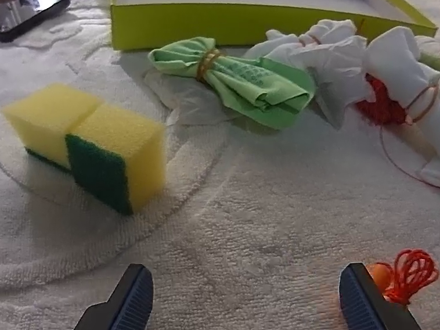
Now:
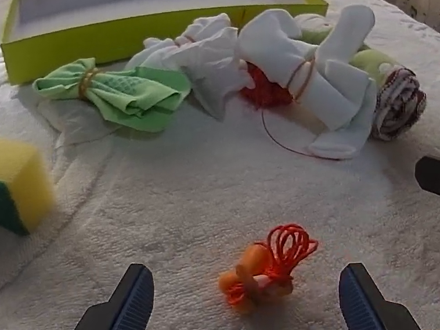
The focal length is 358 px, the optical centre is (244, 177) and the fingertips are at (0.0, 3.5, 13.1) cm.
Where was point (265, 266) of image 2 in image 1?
[386, 287]
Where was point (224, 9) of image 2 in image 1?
[340, 14]
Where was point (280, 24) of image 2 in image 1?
[407, 43]
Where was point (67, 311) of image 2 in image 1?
[171, 306]
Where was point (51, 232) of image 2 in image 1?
[159, 216]
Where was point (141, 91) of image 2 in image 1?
[269, 84]
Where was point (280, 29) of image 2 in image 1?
[408, 49]
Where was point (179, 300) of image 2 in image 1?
[293, 309]
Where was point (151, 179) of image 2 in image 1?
[270, 177]
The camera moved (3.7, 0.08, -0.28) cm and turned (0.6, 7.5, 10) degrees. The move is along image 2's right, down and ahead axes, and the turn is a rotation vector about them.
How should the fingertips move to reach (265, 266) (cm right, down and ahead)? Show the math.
Same point in image 1: (386, 287)
Lens distortion: too large to triangulate
Depth ≈ 13.6 cm
Right of the camera = (x - centre x) · depth / focal length = (265 - 244) · 13.6 / 358 = 0.8 cm
Down from the camera = (y - centre y) · depth / focal length = (266 - 177) · 13.6 / 358 = 3.4 cm
Offset = (right, down, depth) - fingertips = (0.8, 3.4, 13.6) - (0.0, 3.5, 13.1) = (0.8, -0.1, 0.5) cm
Would closing now pinch that exact spot? maybe
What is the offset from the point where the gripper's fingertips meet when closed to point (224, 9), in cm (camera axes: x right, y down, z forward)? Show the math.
Same point in image 1: (340, 14)
Lens distortion: too large to triangulate
Depth ≈ 25.5 cm
Right of the camera ≈ -1.6 cm
Down from the camera ≈ -13.0 cm
Offset = (right, down, depth) - fingertips = (-1.6, -13.0, 25.5) - (0.0, 3.5, 13.1) = (-1.6, -16.5, 12.4) cm
Would closing now pinch that exact spot? no
